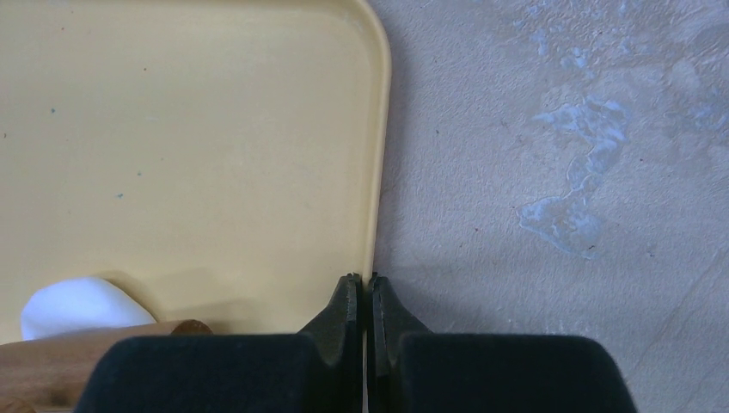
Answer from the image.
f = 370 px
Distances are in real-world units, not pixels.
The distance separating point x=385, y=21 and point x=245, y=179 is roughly 8.5 centimetres.
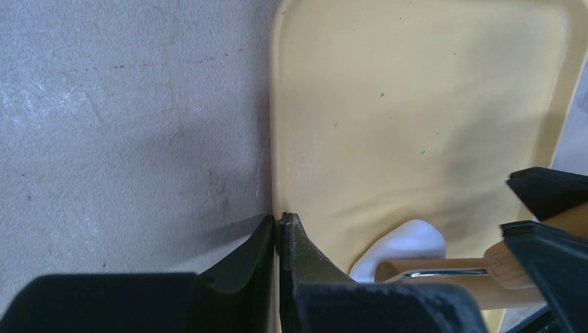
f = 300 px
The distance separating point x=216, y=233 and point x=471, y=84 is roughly 16.9 centimetres.
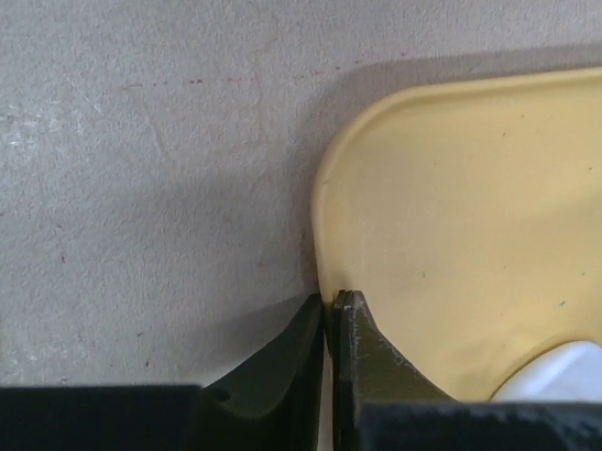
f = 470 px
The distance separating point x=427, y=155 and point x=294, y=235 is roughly 4.8 centimetres.
